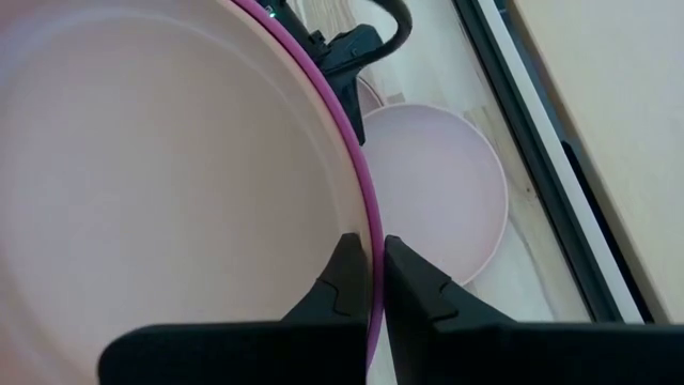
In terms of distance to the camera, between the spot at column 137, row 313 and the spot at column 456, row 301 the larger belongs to the spot at column 137, row 313.
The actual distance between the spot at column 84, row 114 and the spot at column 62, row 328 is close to 9 centimeters.
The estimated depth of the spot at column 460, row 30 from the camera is 42 centimeters.
